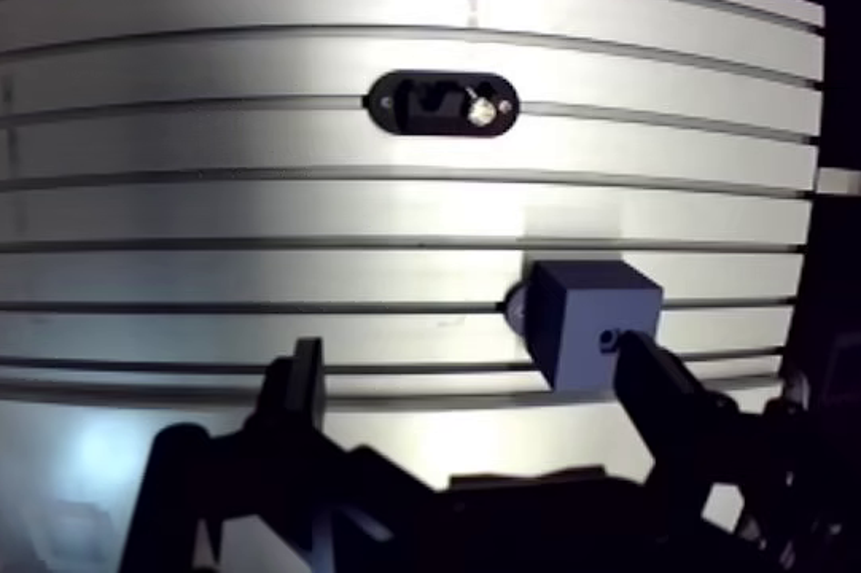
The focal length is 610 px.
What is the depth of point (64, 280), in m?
0.44
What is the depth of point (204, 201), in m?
0.42
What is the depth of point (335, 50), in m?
0.40
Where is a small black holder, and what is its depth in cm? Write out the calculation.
Location: (440, 101)
Opposite edges: (363, 101), (519, 106)
Size in pixels = sqrt((519 - 363)**2 + (106 - 101)**2) = 156 px
Actual size ~ 10.8 cm
Distance = focal length * actual size / size in pixels = 610 * 10.8 / 156 = 42.2 cm
